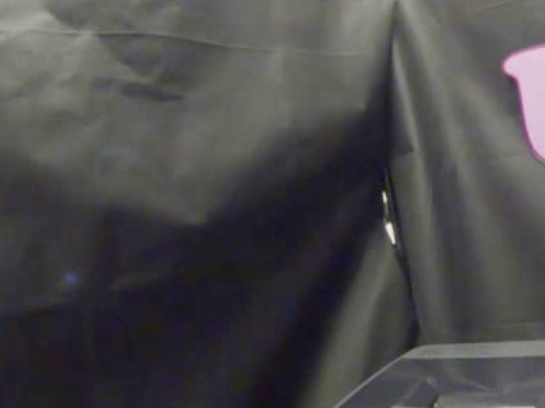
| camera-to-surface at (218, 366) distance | 50 cm |
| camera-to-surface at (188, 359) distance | 48 cm |
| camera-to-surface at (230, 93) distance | 59 cm |
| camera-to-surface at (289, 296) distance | 60 cm |
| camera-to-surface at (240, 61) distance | 61 cm |
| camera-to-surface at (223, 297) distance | 53 cm |
